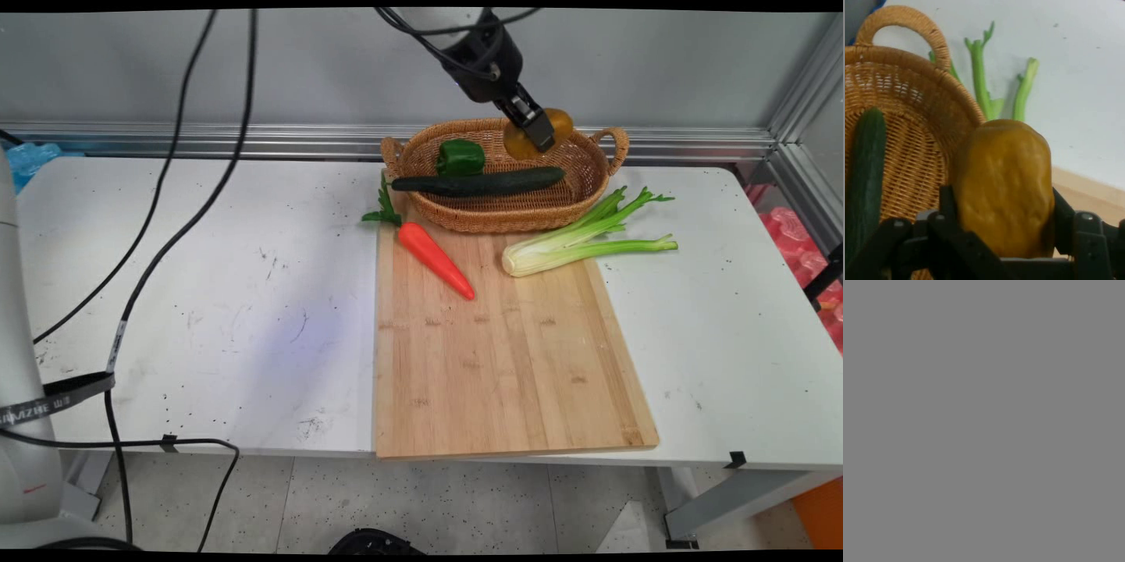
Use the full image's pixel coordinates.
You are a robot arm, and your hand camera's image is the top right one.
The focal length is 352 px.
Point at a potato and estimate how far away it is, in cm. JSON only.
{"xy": [1003, 186], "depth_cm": 15.0}
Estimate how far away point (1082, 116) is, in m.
0.461
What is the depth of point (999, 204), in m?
0.148
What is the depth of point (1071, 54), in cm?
49.6
